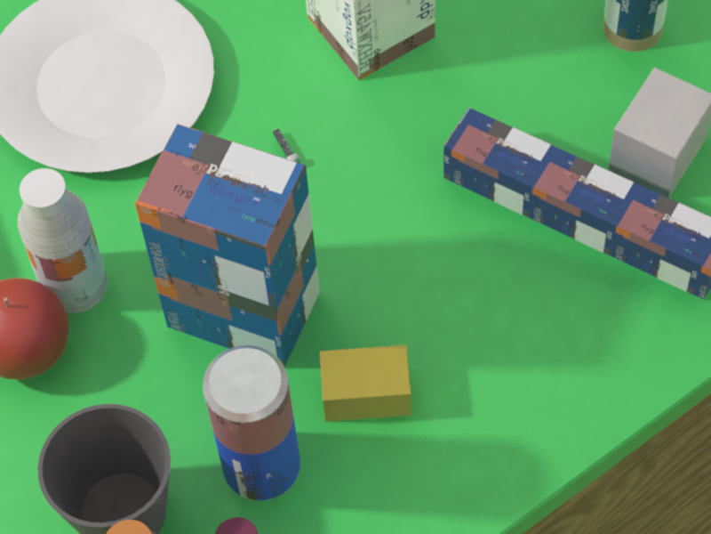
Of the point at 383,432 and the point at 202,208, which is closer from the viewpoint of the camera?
the point at 202,208

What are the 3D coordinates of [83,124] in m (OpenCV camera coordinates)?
(-0.204, -0.107, 1.446)

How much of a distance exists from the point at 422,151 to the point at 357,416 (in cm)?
22.2

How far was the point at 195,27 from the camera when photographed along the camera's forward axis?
1.472 meters

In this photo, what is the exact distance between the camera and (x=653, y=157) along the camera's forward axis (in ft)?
4.486

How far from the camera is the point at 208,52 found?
1460 mm

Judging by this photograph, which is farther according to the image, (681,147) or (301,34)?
(301,34)

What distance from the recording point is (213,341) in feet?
4.437

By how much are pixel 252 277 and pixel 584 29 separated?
1.272 feet

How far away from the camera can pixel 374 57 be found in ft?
4.753

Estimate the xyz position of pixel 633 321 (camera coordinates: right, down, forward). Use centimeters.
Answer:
(19.5, 3.8, 135.3)

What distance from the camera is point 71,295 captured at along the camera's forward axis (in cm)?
134.9

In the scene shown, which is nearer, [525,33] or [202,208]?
[202,208]

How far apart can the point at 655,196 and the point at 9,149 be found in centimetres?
48.1

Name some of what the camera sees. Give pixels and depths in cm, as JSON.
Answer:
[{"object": "can", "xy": [252, 422], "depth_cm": 118.4}, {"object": "plate", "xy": [100, 80], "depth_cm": 146.5}]

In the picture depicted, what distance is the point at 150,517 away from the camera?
4.045 feet

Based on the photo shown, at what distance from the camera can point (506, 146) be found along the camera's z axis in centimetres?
137.5

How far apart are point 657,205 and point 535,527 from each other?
0.830 metres
